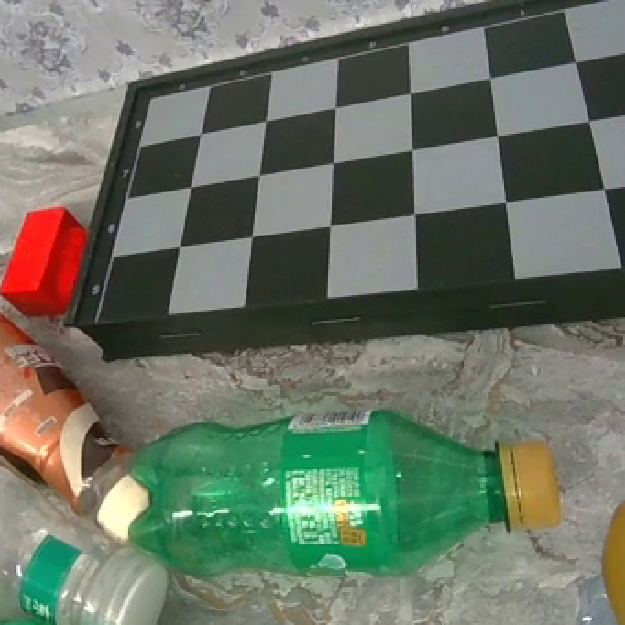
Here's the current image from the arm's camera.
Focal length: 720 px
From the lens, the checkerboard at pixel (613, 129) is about 31.5 cm away.
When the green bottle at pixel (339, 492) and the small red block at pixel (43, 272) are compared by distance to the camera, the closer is the green bottle.
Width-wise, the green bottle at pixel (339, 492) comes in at 5.6 cm.
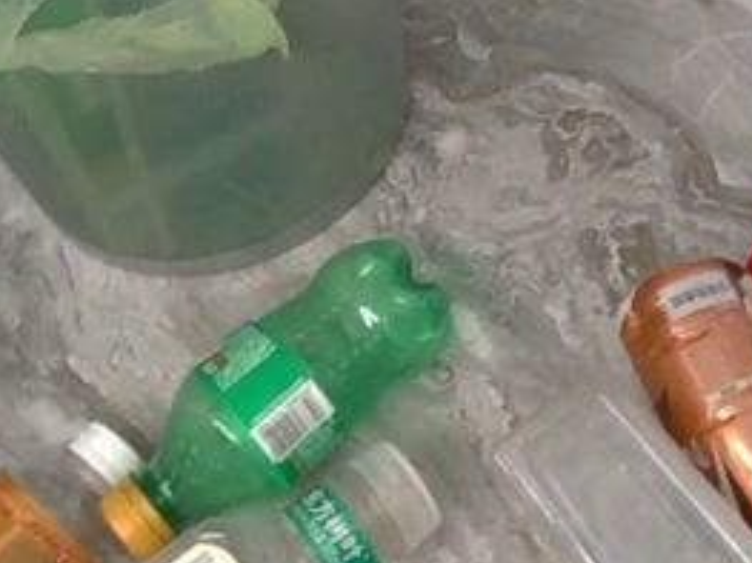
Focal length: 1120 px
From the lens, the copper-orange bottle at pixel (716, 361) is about 40.6 cm away.
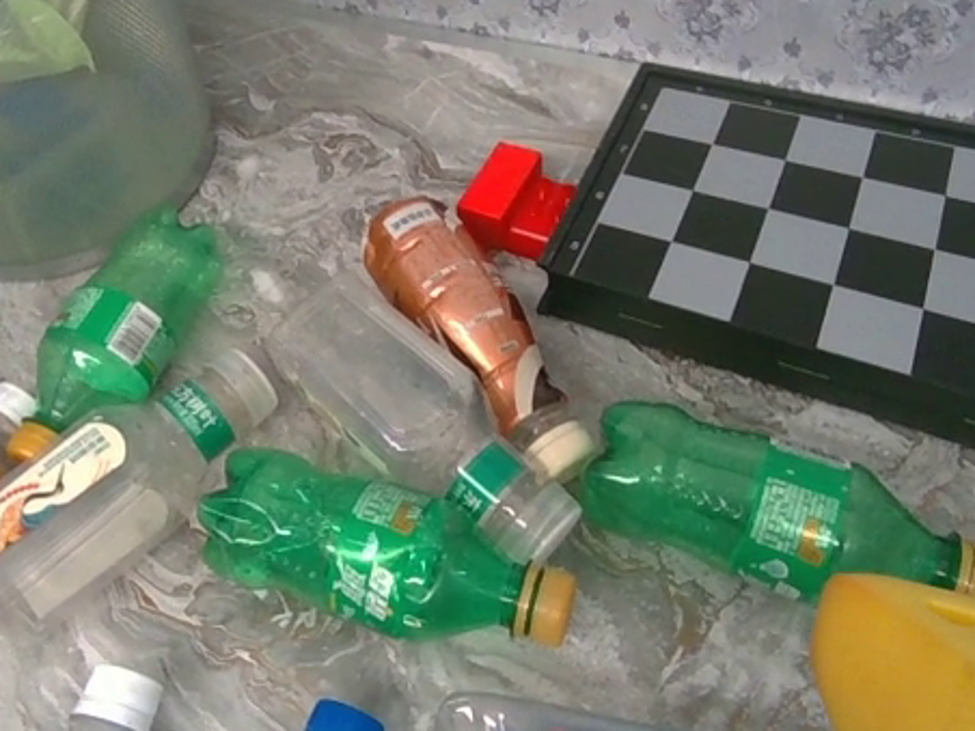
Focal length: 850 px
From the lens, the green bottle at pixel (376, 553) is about 33.7 cm away.
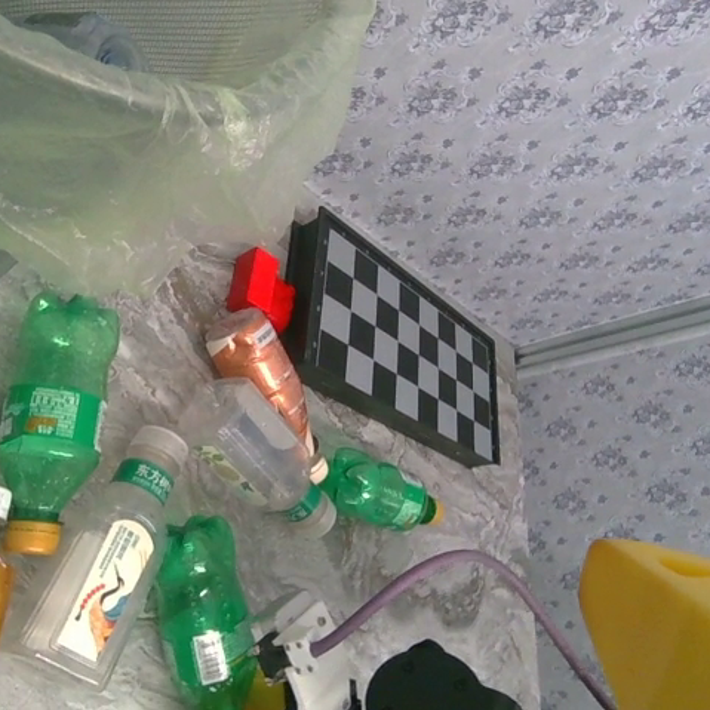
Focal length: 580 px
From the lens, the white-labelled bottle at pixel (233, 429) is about 41.9 cm away.
